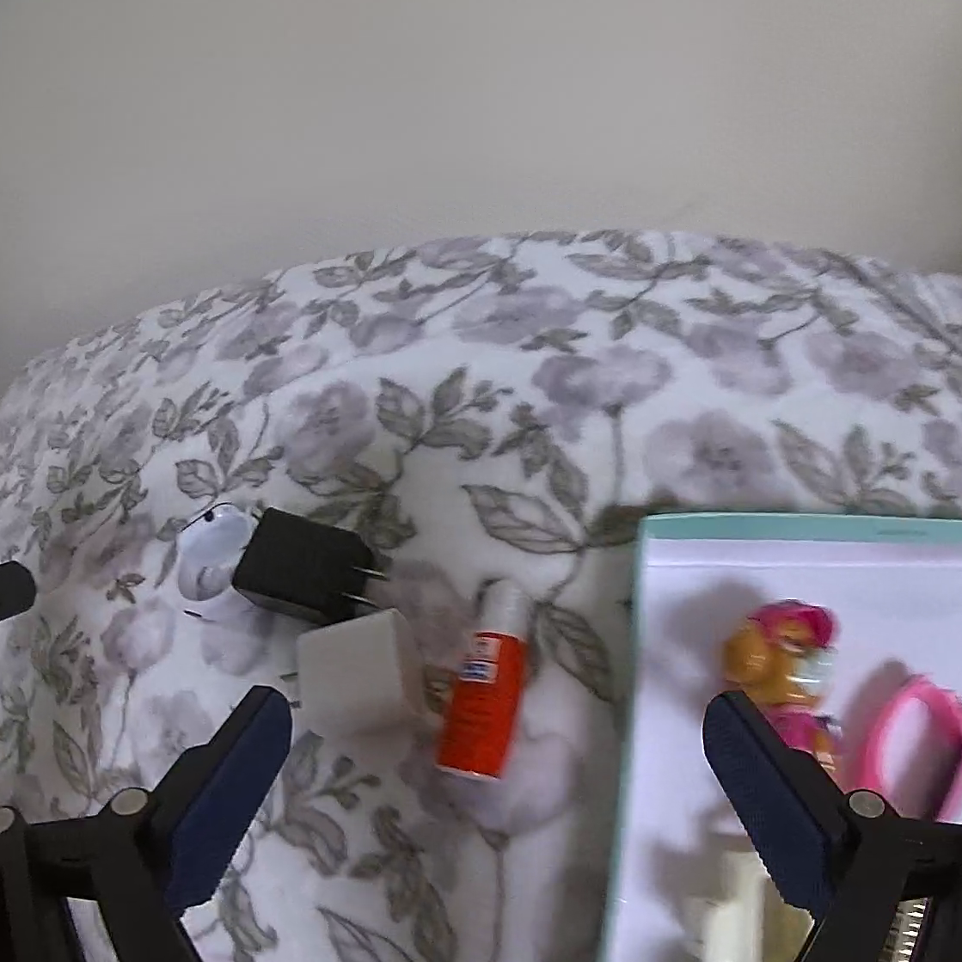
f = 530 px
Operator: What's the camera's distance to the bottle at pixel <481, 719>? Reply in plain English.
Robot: I'd estimate 17.4 cm.
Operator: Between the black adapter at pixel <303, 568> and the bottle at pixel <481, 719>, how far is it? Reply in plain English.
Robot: That's roughly 9.8 cm.
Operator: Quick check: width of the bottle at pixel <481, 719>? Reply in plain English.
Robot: Maybe 2.4 cm.
